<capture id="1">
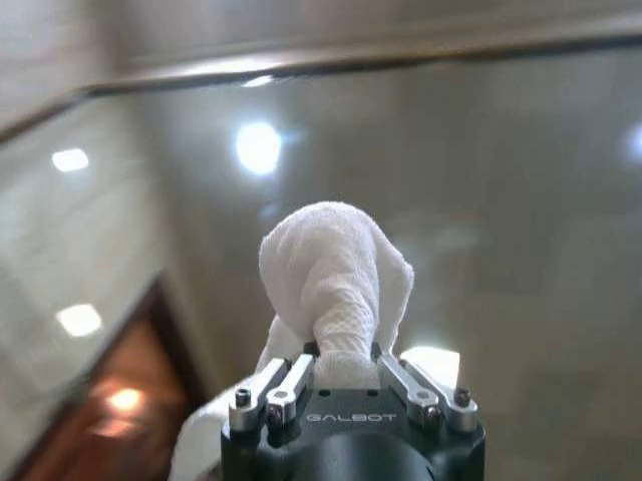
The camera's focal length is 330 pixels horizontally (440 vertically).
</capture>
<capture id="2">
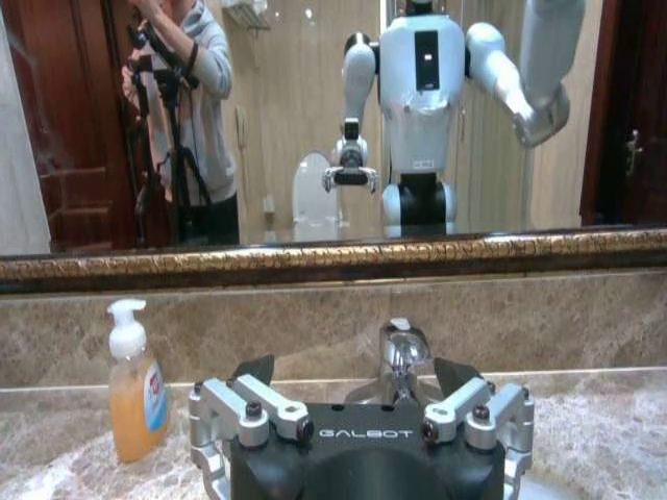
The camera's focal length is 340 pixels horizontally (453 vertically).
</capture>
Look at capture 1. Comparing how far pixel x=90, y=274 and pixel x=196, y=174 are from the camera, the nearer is pixel x=90, y=274.
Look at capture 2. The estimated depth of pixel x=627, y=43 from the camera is one hundred thirty-nine centimetres.
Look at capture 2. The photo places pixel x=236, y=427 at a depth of twelve centimetres.
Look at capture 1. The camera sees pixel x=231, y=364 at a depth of one hundred ninety-five centimetres.
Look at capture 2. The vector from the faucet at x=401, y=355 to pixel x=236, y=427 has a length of twenty-nine centimetres.
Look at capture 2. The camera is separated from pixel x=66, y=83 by one hundred sixty-four centimetres.
